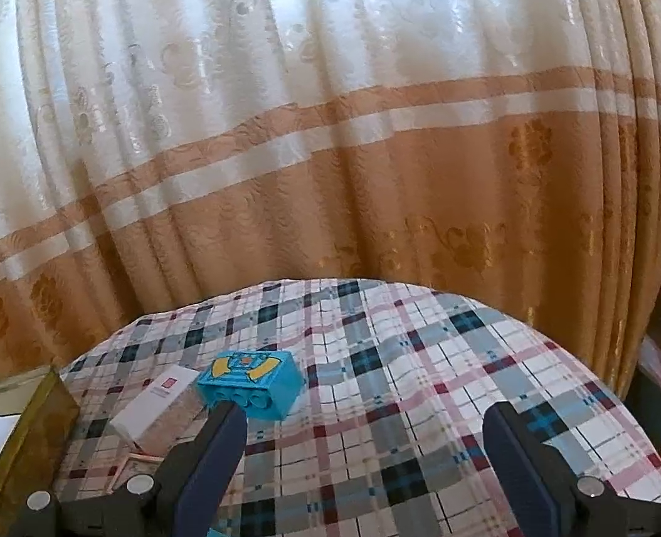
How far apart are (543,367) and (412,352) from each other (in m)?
0.093

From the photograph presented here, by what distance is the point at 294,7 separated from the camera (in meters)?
0.410

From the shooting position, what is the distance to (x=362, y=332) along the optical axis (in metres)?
0.304

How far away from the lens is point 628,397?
2.165 feet

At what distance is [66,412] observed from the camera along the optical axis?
10.78 inches

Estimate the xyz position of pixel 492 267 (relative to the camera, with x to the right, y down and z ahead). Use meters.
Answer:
(0.254, -0.005, 0.569)

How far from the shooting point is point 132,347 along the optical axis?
38.1 centimetres

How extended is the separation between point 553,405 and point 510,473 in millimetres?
128

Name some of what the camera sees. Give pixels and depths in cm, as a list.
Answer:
- blue brick (251, 383): 23.9 cm

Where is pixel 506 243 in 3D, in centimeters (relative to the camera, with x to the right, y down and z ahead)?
(27.9, -4.4, 57.0)

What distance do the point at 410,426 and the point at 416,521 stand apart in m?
0.064

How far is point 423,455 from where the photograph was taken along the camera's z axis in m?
0.186

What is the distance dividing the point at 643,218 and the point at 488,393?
0.524 metres

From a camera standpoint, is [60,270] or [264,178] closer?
[264,178]

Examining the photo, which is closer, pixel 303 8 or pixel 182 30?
pixel 182 30

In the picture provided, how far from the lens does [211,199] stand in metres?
0.442

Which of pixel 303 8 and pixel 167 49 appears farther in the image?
pixel 303 8

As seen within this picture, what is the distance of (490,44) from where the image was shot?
17.90 inches
